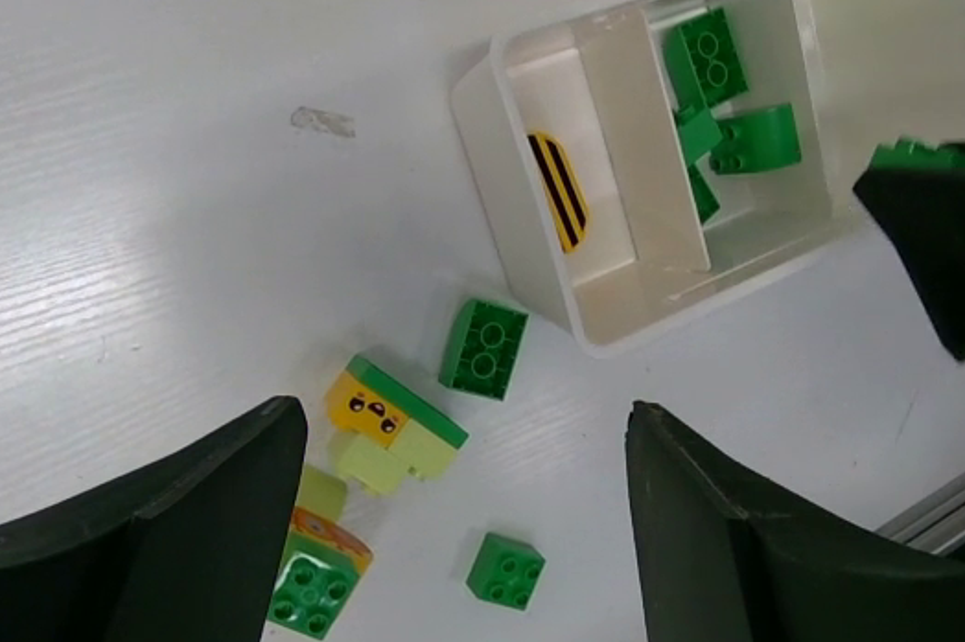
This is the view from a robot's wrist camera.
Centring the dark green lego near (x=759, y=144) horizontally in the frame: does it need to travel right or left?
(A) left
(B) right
(A)
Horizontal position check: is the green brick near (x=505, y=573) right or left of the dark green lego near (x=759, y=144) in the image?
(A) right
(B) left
(B)
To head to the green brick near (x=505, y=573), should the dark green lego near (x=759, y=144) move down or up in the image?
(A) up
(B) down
(B)
